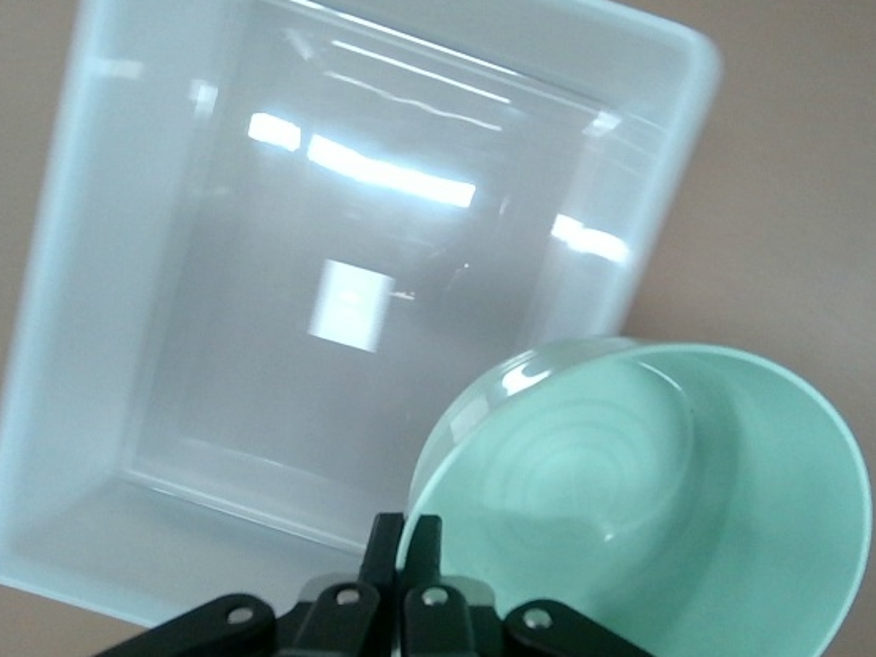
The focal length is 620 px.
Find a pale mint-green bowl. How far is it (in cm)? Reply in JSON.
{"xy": [671, 490], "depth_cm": 20.7}
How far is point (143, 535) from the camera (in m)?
0.33
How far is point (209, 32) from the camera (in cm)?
32.9
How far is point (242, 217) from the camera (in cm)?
35.2
